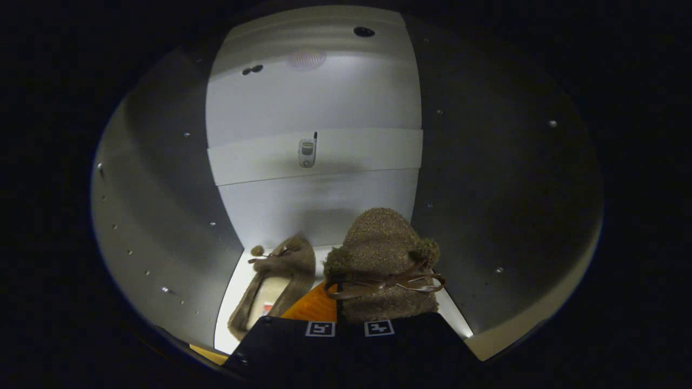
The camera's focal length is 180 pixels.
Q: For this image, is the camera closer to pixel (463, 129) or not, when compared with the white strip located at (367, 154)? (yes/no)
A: Yes.
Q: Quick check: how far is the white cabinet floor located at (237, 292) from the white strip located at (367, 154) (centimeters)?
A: About 30.9 cm.
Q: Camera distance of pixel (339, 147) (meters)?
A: About 0.232 m.
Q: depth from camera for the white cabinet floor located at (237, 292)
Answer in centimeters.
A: About 19.4 cm.
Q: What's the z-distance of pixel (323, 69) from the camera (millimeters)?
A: About 174 mm.
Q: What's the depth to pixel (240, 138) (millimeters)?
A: About 201 mm.
